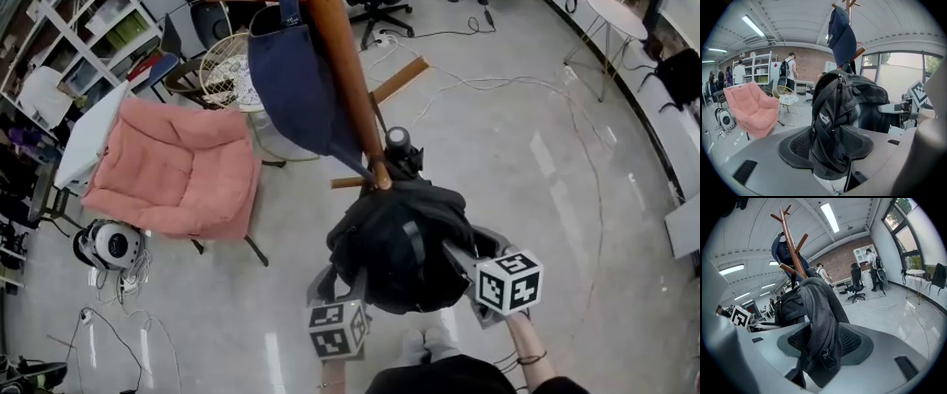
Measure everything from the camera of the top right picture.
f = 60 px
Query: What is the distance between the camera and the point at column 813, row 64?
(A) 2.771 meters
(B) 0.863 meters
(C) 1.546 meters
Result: (A)
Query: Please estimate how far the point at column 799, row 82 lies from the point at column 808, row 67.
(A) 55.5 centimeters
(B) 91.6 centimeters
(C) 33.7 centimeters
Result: (B)
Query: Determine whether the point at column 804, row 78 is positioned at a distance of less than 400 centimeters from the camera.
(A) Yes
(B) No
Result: (A)
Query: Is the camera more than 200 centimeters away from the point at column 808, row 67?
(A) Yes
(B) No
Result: (A)
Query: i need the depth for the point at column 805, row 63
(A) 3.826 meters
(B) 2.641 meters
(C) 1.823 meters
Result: (B)
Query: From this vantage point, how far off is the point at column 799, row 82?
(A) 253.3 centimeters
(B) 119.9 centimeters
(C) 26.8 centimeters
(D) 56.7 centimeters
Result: (A)
